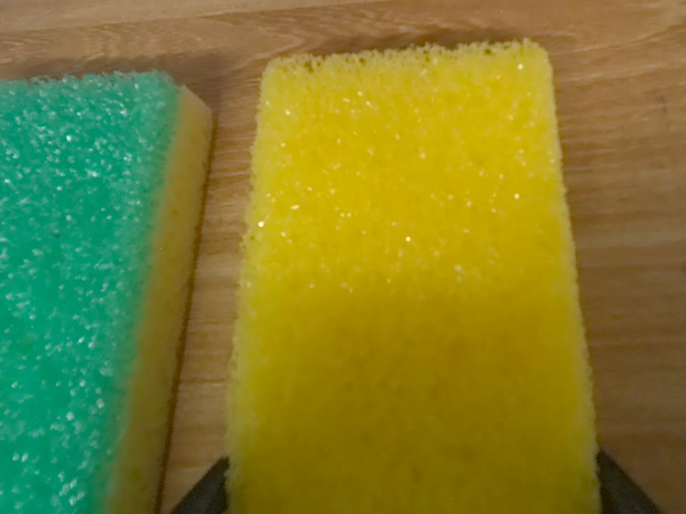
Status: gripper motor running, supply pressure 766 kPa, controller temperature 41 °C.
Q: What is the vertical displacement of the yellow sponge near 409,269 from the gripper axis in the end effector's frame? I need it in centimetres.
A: 3.6 up
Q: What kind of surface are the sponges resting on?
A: The sponges are resting on a brown wood-grain surface.
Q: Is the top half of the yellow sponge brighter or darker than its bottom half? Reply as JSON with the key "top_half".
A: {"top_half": "brighter"}
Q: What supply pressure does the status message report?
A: 766 kPa
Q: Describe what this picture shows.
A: A close-up view of a yellow sponge and a green-topped sponge lying side by side on a wood-grain surface, with dark gripper tips at the bottom edge.
